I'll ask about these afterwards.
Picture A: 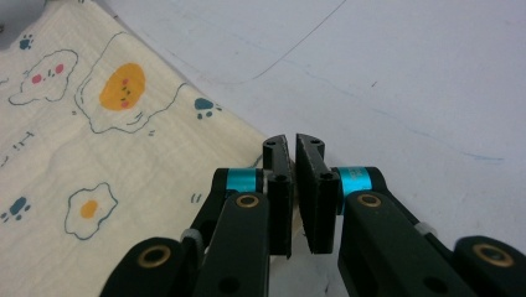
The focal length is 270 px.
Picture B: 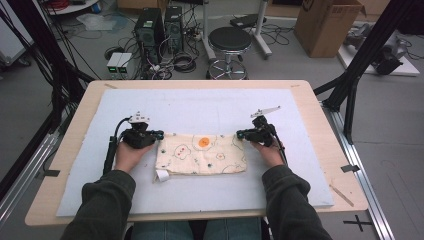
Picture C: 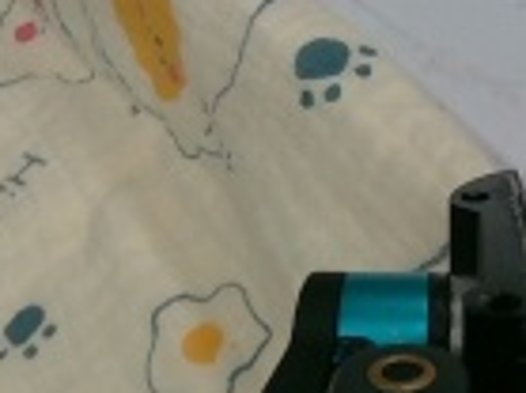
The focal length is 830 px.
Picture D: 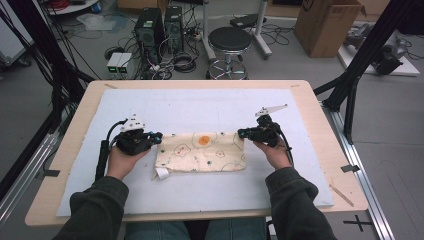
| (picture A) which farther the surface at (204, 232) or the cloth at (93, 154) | the cloth at (93, 154) |
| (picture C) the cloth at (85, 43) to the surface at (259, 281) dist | 99 mm |
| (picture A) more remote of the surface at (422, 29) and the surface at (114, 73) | the surface at (114, 73) |
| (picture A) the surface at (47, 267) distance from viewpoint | 119 mm |
